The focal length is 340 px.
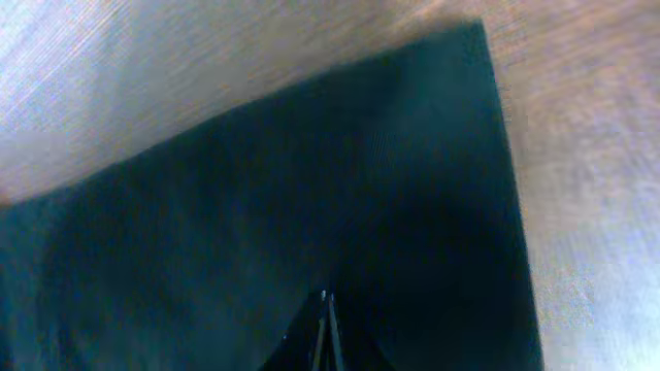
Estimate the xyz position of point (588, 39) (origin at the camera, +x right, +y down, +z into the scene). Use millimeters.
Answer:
(61, -34, 77)

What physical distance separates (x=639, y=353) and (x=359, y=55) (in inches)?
4.08

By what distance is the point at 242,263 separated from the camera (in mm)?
128

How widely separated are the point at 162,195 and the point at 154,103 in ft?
0.143

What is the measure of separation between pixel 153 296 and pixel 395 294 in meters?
0.120

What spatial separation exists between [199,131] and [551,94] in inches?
4.84

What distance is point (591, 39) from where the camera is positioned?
7.7 centimetres

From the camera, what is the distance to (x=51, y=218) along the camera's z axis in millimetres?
206

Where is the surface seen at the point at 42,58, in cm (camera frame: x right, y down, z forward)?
(-17.8, -7.9, 20.7)

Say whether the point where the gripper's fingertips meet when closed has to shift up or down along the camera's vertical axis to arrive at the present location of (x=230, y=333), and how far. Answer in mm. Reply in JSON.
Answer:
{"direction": "down", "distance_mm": 25}

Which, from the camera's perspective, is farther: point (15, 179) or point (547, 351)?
point (15, 179)

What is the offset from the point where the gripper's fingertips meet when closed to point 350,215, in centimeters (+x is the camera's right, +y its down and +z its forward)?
(0.7, -2.5, 1.1)

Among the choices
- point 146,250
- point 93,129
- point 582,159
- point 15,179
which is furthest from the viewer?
point 15,179

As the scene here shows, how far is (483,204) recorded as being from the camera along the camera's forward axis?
87mm

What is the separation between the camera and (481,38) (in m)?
0.087

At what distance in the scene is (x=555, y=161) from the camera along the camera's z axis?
0.263ft

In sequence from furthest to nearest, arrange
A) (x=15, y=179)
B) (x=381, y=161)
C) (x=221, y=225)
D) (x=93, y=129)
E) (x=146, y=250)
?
(x=15, y=179) > (x=93, y=129) > (x=146, y=250) > (x=221, y=225) > (x=381, y=161)

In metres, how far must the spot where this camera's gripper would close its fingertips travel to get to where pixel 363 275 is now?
0.016

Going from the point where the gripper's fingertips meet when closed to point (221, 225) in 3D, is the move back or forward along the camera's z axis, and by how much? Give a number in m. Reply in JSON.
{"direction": "forward", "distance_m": 0.039}

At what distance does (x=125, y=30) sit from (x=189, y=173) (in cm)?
8.7

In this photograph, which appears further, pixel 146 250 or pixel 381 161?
pixel 146 250

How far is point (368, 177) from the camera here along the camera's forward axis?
10.2 cm

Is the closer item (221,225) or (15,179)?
(221,225)

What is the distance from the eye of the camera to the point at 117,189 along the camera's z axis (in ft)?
0.559

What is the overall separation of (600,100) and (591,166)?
0.60 inches

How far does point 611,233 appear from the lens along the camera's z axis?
76 mm

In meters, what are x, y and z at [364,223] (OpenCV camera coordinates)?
(0.012, 0.012, 0.103)
